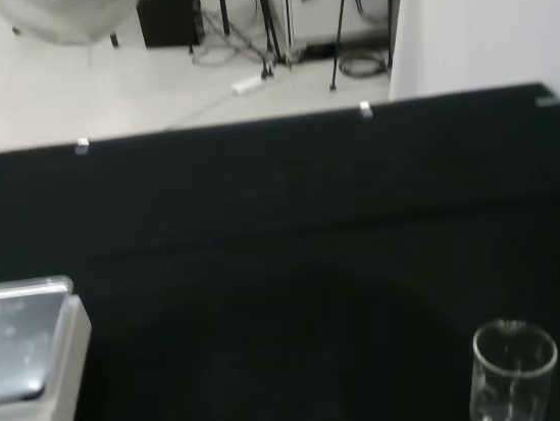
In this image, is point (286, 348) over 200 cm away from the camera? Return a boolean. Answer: false
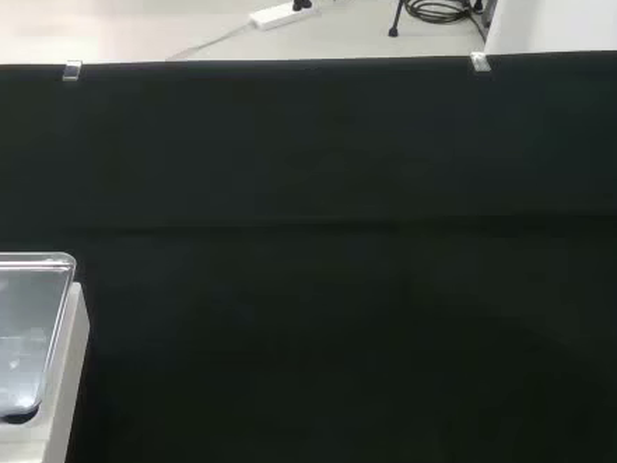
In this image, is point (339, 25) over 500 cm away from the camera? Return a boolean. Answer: false
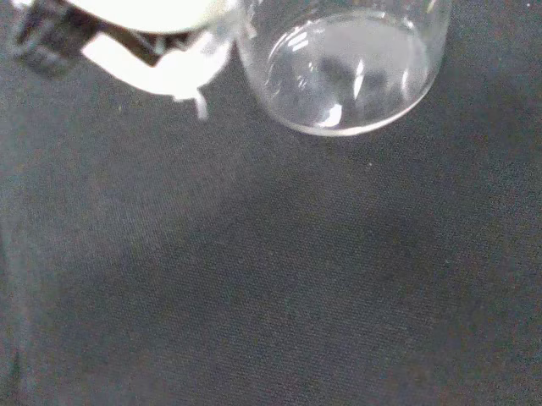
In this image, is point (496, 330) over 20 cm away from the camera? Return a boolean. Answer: false
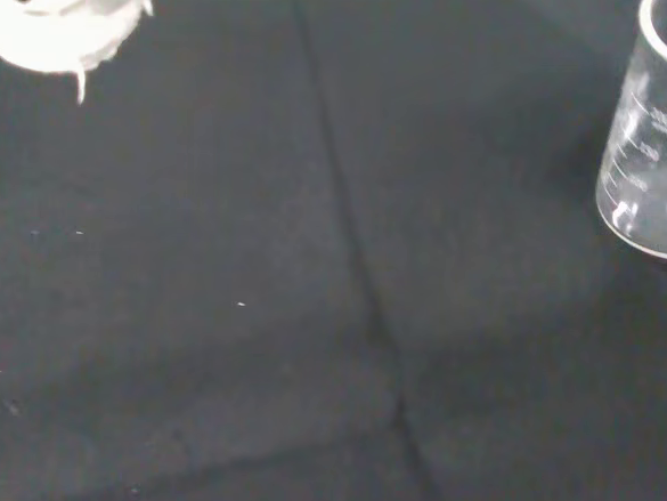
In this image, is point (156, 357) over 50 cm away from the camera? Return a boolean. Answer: false
